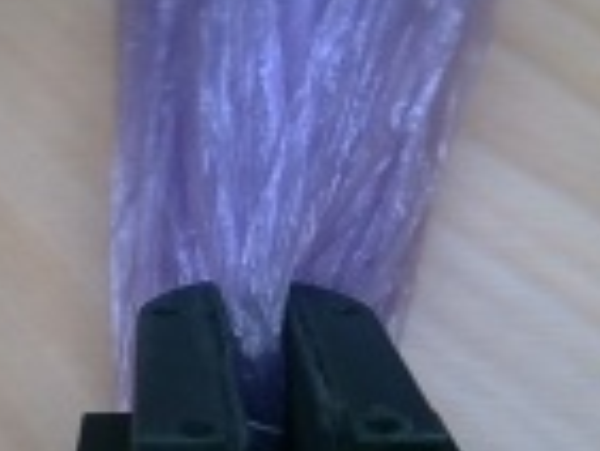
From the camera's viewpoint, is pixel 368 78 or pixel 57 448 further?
pixel 368 78

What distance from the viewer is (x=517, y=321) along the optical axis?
0.129 m

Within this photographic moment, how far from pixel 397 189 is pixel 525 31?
0.052 metres

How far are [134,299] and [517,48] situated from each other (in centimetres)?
8.0

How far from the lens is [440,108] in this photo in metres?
0.137

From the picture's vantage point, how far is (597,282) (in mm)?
133

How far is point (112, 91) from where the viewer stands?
14.1 centimetres

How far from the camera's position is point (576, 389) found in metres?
0.124

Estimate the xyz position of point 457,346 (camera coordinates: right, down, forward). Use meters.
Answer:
(0.020, 0.016, 0.126)

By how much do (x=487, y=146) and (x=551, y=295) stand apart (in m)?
0.025

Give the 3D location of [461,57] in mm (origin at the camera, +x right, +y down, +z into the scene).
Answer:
(23, -25, 146)

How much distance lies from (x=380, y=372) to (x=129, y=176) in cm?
5.4

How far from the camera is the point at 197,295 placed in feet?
0.312

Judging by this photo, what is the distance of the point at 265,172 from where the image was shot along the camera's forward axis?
0.384ft

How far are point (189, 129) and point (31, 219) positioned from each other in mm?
27

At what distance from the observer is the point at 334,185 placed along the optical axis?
11.7cm

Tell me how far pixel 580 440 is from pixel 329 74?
0.058 m

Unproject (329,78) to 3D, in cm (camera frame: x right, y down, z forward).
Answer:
(0.4, -2.0, 13.0)

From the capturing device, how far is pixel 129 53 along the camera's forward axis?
14.2 centimetres
